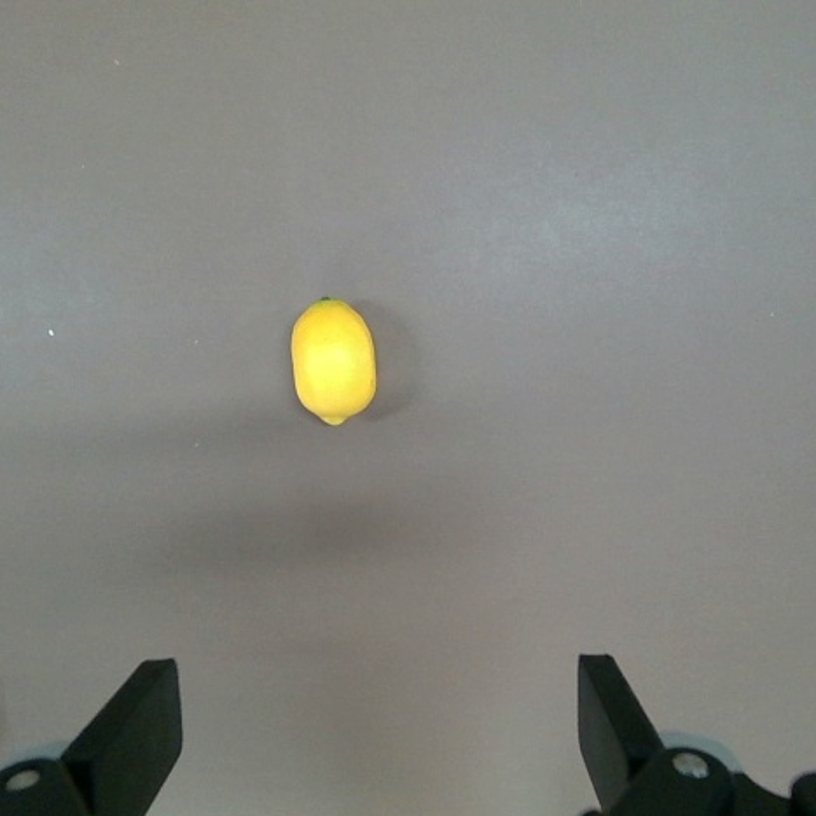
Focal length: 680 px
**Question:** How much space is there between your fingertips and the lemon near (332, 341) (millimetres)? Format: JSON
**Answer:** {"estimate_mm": 330}

